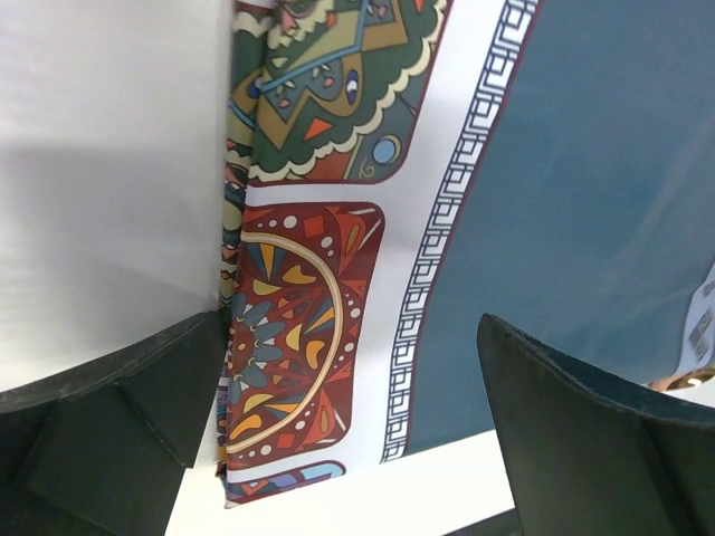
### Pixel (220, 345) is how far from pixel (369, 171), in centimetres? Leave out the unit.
7.7

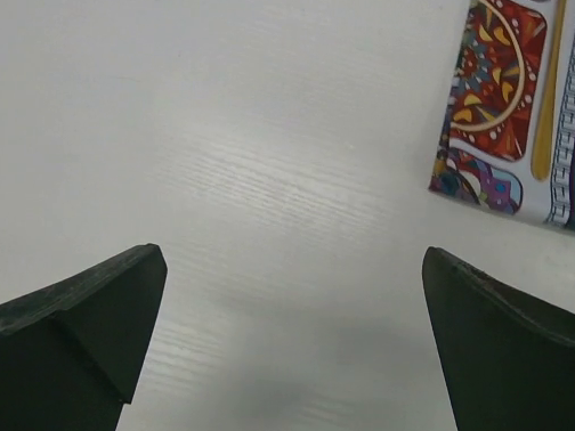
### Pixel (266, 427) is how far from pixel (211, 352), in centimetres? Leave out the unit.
5.3

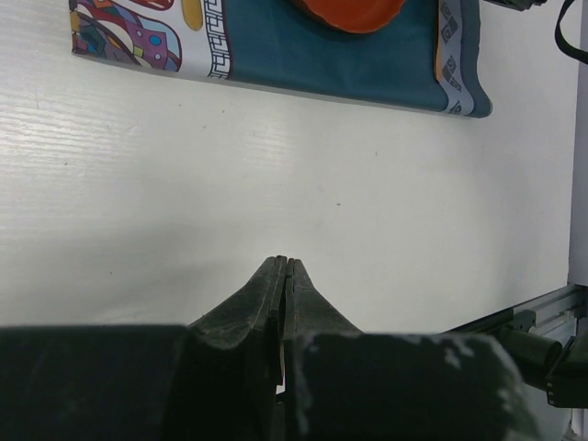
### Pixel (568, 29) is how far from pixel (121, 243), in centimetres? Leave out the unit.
69.6

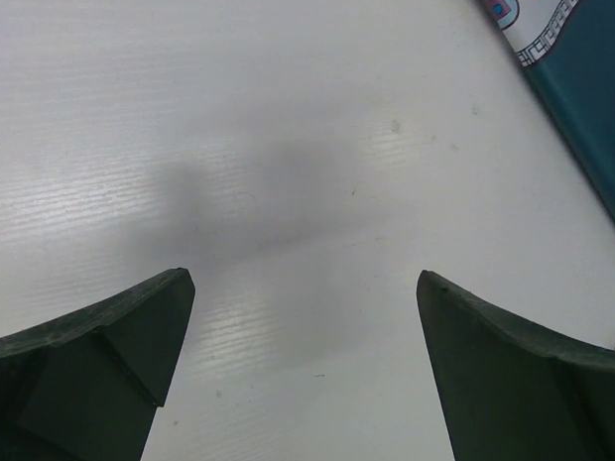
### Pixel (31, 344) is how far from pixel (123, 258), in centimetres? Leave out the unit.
14.2

